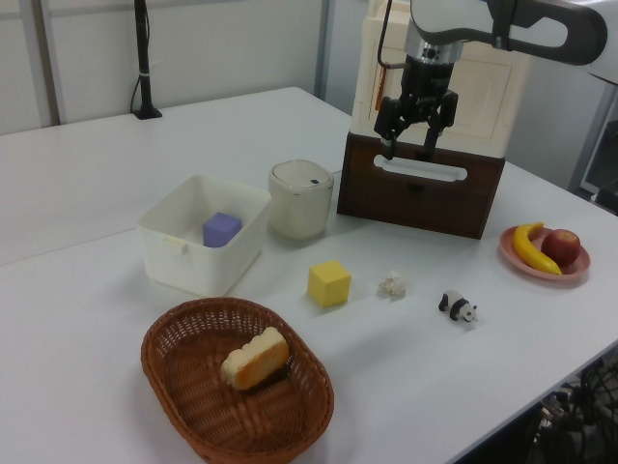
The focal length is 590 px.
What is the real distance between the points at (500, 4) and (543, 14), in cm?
5.3
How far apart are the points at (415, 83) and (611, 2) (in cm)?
33.0
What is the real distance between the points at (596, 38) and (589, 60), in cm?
2.5
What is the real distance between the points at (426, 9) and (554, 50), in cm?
16.9
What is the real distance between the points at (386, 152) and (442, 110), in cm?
12.8
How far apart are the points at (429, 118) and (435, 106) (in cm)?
2.5
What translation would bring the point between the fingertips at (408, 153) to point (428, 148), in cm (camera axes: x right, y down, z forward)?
3.7, -1.1, 1.9
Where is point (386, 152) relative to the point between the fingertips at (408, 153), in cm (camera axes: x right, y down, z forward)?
-4.3, 0.4, -3.8
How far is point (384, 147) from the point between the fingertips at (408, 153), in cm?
6.0
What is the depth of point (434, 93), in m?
0.907
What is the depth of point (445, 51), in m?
0.865
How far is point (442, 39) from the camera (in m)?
0.742
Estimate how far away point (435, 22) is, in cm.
72.9
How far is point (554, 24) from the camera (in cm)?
63.3
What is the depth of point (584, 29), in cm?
61.5
